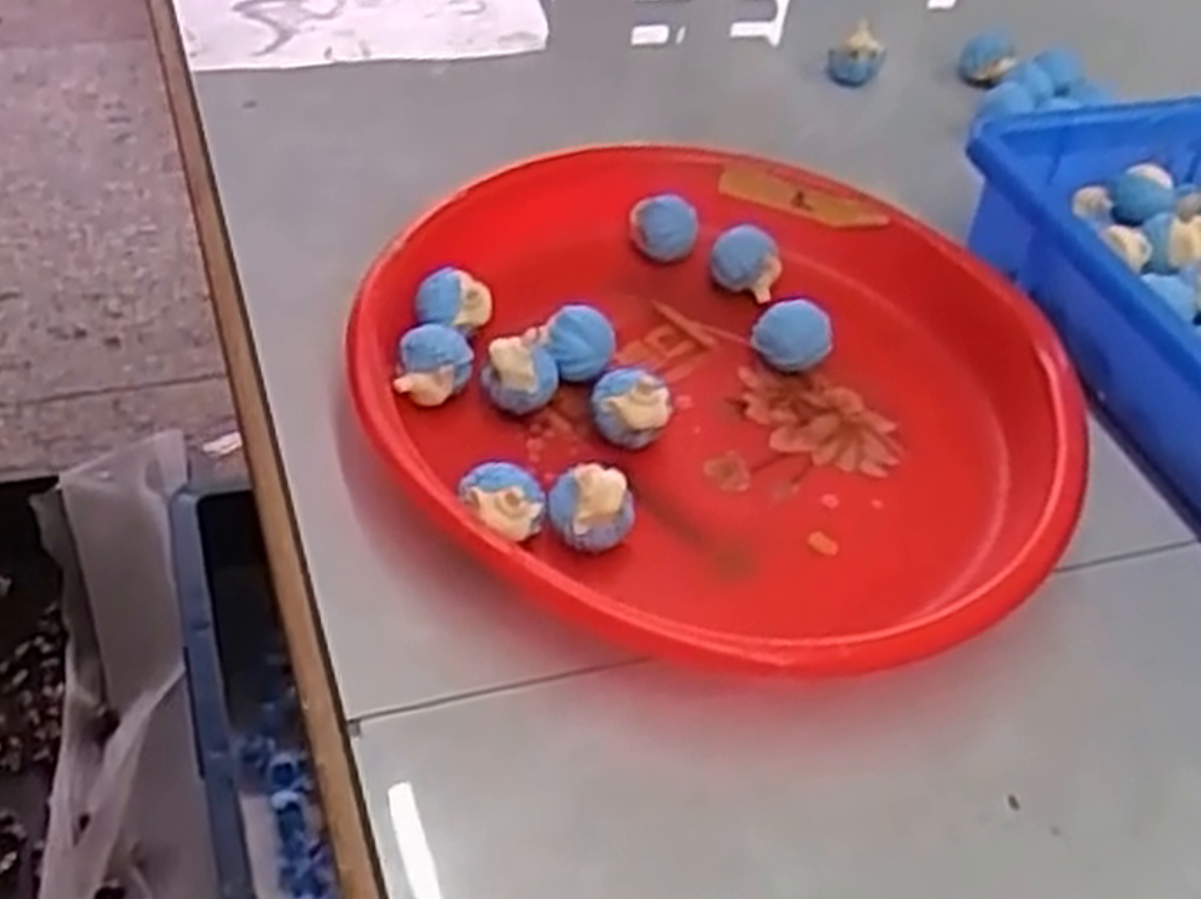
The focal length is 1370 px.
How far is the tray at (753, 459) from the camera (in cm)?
50.6
